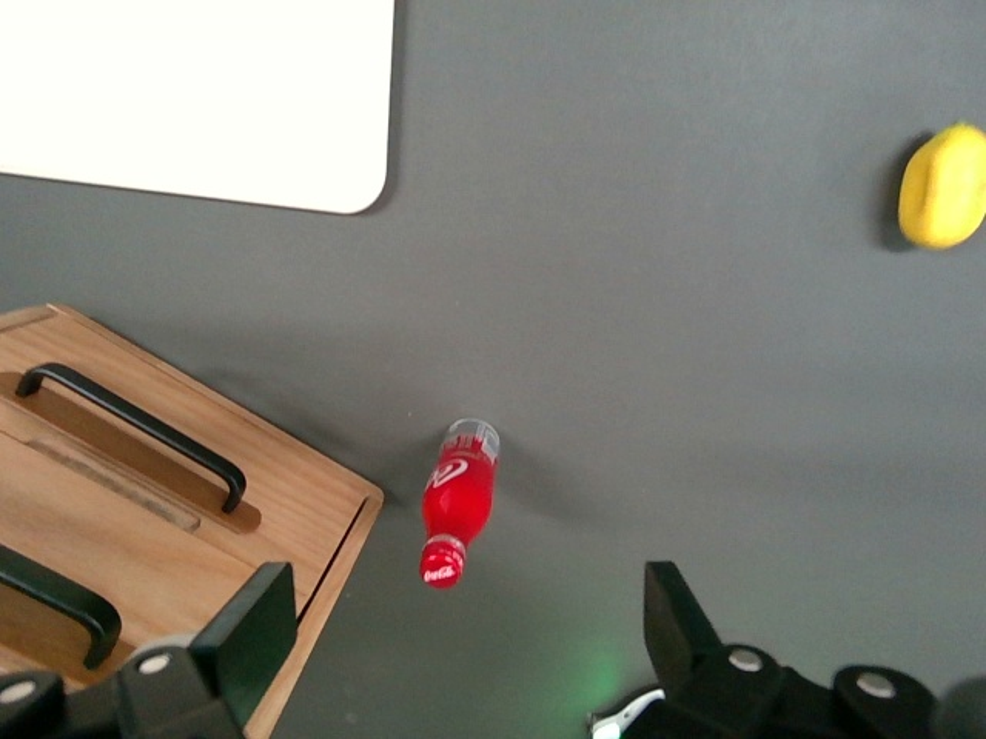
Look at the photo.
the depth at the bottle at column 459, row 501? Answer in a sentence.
From where the picture was taken, the bottle at column 459, row 501 is about 43 centimetres away.
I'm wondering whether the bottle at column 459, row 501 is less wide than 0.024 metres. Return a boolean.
False
